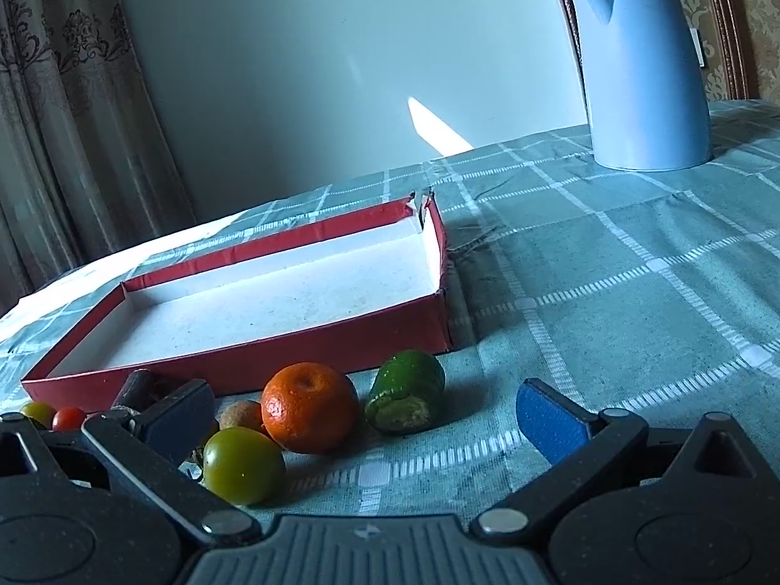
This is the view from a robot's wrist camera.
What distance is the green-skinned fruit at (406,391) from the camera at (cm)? 18.8 cm
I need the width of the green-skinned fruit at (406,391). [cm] 3.1 cm
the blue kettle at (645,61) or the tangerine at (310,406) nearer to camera the tangerine
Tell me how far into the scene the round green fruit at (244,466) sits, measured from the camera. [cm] 17.1 cm
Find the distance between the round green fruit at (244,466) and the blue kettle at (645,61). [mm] 468 mm
